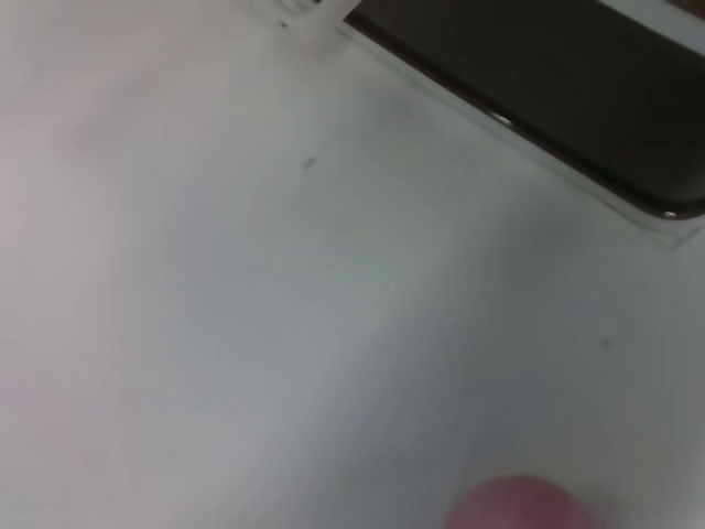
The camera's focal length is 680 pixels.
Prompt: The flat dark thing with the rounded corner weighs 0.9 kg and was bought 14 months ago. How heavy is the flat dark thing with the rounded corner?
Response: 0.9 kg

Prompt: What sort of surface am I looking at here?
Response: A plain, whitish surface with a few small marks

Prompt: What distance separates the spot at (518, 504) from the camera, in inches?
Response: 8.8 inches

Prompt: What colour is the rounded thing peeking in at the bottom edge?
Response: Pink

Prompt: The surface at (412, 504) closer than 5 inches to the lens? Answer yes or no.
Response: no

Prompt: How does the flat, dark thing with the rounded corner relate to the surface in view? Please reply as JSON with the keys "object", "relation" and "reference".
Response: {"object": "flat dark thing with a rounded corner", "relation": "on", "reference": "surface"}

